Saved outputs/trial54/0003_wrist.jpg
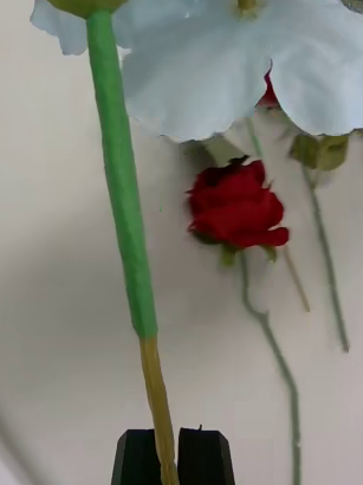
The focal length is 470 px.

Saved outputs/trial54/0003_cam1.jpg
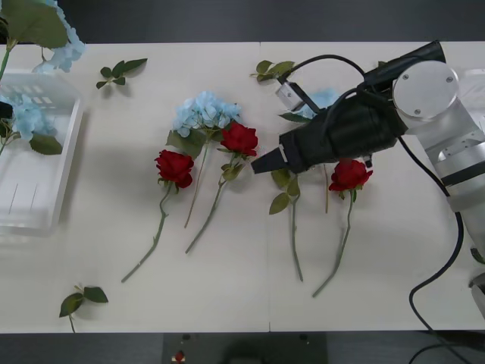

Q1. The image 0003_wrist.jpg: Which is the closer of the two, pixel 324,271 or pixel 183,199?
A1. Pixel 183,199

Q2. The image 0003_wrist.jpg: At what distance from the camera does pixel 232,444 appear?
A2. About 39.4 cm

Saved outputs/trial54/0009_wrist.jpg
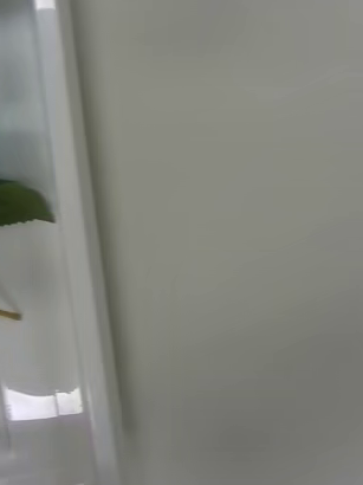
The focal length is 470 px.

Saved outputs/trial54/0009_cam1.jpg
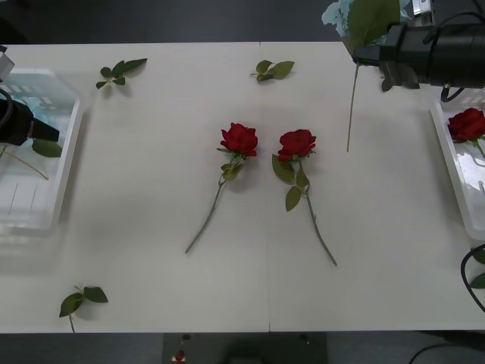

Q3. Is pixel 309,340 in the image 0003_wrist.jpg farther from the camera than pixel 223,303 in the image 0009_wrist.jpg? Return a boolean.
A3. True

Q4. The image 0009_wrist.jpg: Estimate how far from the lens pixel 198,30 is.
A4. About 27.4 cm

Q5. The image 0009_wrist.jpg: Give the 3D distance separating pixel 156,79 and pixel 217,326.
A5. About 16.2 cm

